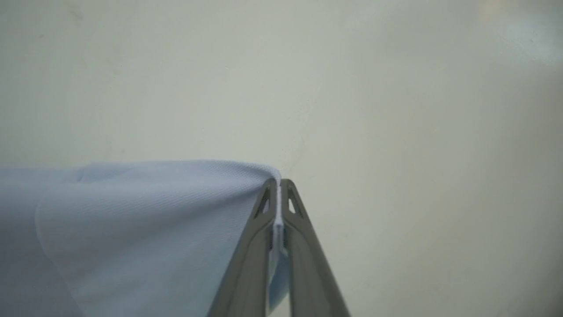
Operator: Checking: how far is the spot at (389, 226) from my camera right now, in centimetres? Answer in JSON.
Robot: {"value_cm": 37.6}
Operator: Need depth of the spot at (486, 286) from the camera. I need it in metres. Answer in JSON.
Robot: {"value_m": 0.321}
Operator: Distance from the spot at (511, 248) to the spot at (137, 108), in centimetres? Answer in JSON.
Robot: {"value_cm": 60.3}
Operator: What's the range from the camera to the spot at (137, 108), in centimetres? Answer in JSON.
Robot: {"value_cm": 33.4}
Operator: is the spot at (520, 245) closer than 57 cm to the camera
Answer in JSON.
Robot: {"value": true}
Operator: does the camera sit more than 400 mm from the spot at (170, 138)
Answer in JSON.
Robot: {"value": false}
